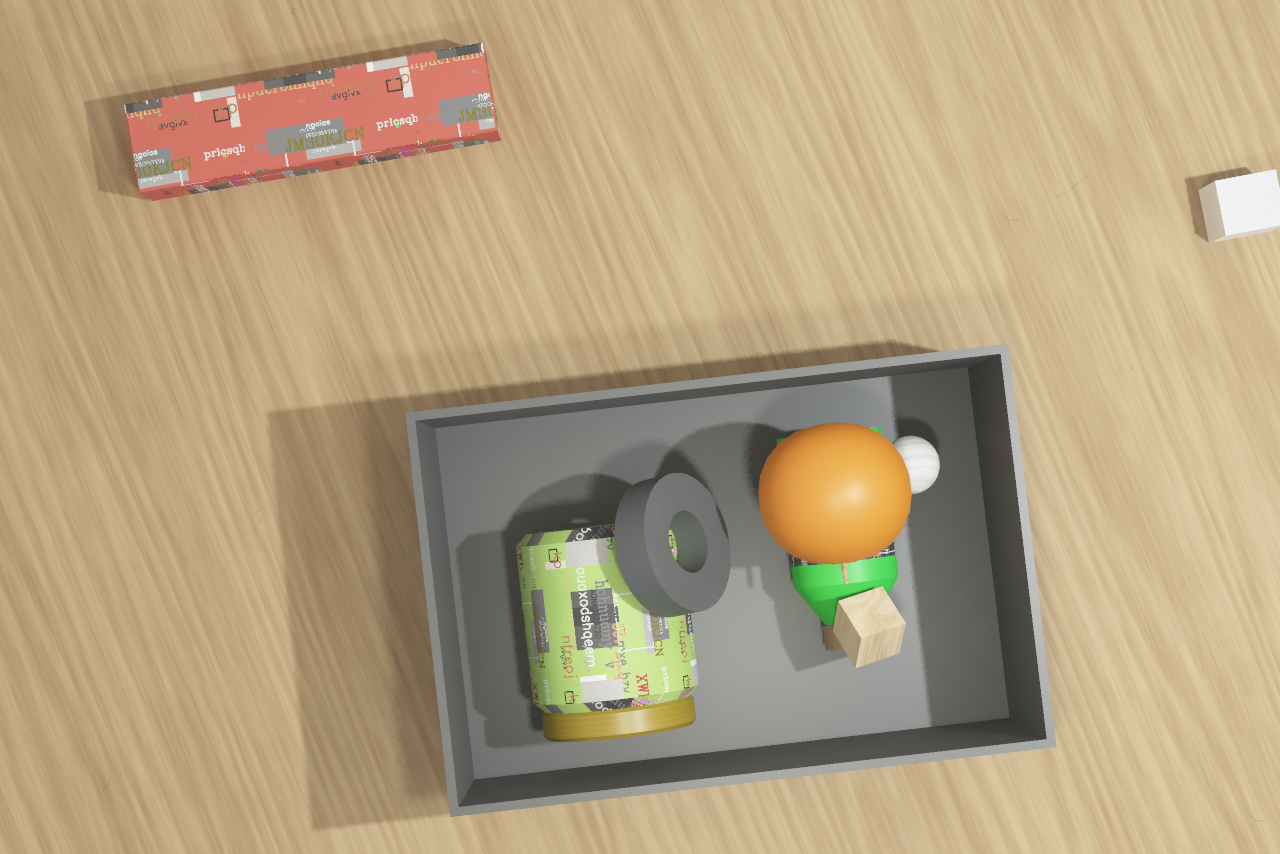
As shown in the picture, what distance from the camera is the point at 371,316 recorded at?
129.7 centimetres

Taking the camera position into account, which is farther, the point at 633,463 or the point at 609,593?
the point at 633,463

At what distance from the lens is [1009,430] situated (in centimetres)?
117.6

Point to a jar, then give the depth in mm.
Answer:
(600, 642), 1201 mm

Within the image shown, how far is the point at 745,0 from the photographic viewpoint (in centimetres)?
130.2

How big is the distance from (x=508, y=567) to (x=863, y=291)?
24.5cm

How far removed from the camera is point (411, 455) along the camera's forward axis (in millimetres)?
1174

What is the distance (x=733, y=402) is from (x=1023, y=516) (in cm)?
19.1

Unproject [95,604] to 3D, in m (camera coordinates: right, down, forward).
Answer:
(-0.296, 0.096, 1.291)

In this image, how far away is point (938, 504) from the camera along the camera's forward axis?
1.291 meters

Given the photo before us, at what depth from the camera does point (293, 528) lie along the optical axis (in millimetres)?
1293

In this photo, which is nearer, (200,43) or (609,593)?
(609,593)

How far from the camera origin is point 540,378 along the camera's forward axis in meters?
1.296

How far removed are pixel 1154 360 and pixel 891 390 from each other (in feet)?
0.475

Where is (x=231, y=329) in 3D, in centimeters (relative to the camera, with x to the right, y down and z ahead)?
(-22.3, -5.3, 129.6)

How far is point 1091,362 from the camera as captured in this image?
4.253ft

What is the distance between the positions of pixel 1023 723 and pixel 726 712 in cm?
16.0

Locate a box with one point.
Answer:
[312, 122]
